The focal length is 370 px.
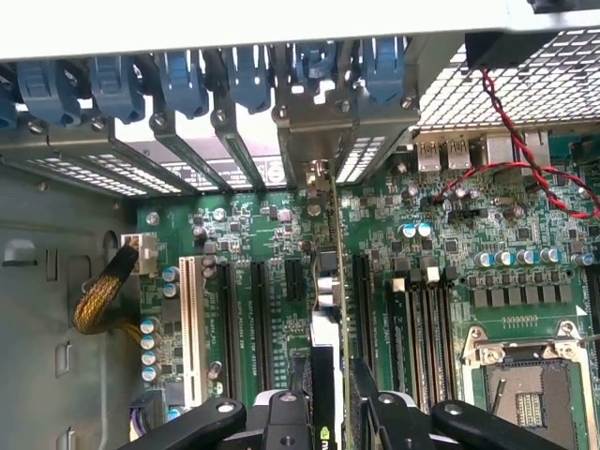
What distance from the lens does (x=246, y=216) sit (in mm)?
229

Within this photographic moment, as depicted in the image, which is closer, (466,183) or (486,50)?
(486,50)

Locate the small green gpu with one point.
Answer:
(337, 253)

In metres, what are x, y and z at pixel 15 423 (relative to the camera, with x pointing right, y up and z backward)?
(-0.105, -0.072, -0.136)

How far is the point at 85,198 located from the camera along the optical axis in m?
0.19

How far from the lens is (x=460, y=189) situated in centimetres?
21.7

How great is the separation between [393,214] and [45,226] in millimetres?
182

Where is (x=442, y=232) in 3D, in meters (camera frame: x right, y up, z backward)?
(0.088, -0.002, -0.228)

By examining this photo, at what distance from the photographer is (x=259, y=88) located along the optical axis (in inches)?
4.37

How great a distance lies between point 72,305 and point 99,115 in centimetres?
10.0

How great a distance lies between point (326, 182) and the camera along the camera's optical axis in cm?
18.5

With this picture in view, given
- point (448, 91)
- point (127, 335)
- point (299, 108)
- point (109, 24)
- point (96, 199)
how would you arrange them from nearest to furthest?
point (109, 24), point (299, 108), point (448, 91), point (96, 199), point (127, 335)

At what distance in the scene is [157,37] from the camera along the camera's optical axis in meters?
0.08

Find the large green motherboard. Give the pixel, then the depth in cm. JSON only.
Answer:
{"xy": [451, 234], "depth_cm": 22.8}

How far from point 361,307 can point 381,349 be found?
0.03 metres

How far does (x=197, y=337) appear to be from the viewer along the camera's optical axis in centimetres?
21.3

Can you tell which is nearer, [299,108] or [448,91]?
[299,108]

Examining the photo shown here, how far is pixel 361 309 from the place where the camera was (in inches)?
8.77

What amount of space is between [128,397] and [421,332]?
17.8 centimetres
